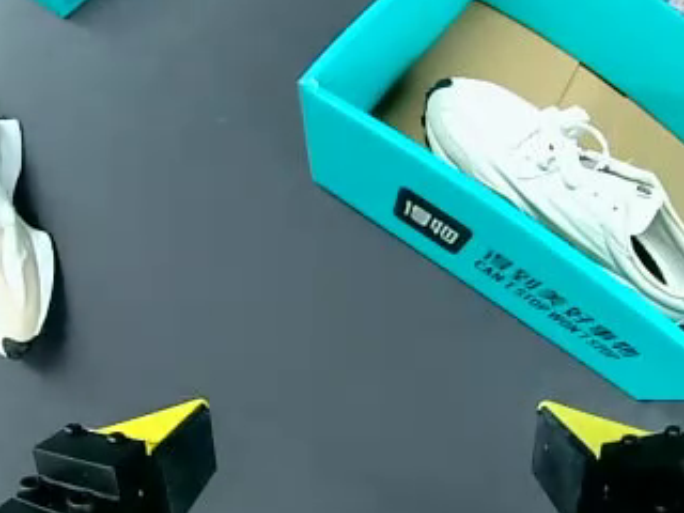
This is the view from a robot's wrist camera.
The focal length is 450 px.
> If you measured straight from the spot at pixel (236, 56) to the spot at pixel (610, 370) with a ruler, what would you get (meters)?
0.465 metres
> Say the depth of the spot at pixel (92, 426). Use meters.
0.335 metres
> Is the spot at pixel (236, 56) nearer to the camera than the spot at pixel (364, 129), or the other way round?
the spot at pixel (364, 129)
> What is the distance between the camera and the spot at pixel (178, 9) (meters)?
0.447 metres
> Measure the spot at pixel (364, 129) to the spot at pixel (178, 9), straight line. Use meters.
0.356 metres
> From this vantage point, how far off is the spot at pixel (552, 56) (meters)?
0.418 metres
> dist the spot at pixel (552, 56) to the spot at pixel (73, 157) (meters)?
0.522 metres
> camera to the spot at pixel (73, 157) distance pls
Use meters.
0.399 metres
